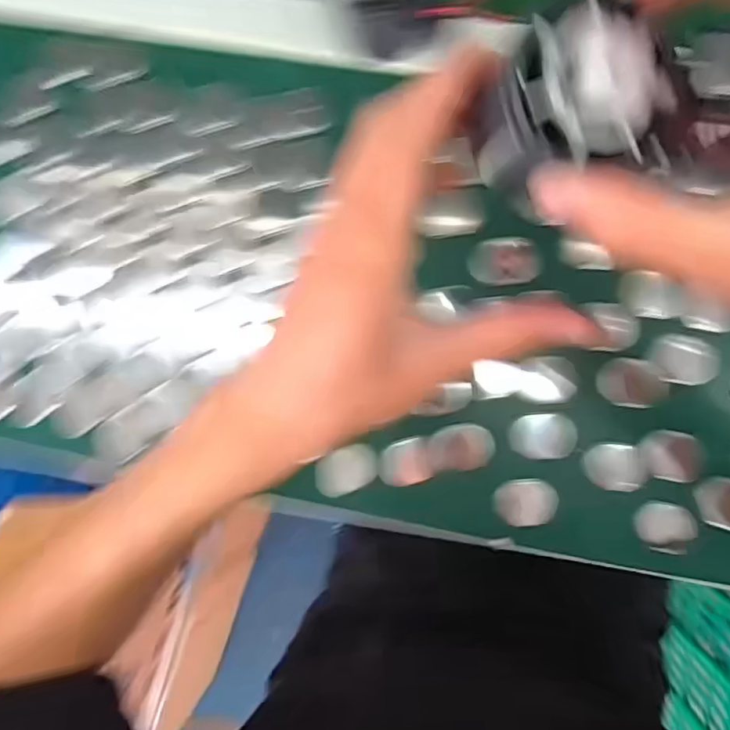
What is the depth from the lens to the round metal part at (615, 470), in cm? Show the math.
Edge pixels: (583, 467), (645, 467)
Physical size across the line of sight ≈ 4.0 cm
Apparent size = 645 - 583 = 62 px
Focal length ≈ 540 px
Depth = focal length × physical size / apparent size = 540 × 4.0 / 62 = 34.8 cm
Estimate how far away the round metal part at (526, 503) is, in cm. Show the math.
Edge pixels: (493, 500), (559, 500)
Physical size across the line of sight ≈ 4.3 cm
Apparent size = 559 - 493 = 66 px
Depth = focal length × physical size / apparent size = 540 × 4.3 / 66 = 35.2 cm
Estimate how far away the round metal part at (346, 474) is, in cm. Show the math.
Edge pixels: (315, 470), (377, 470)
Physical size across the line of sight ≈ 4.1 cm
Apparent size = 377 - 315 = 62 px
Depth = focal length × physical size / apparent size = 540 × 4.1 / 62 = 35.7 cm
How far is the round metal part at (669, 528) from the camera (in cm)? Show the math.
Edge pixels: (634, 528), (698, 528)
Physical size across the line of sight ≈ 4.1 cm
Apparent size = 698 - 634 = 64 px
Depth = focal length × physical size / apparent size = 540 × 4.1 / 64 = 34.6 cm
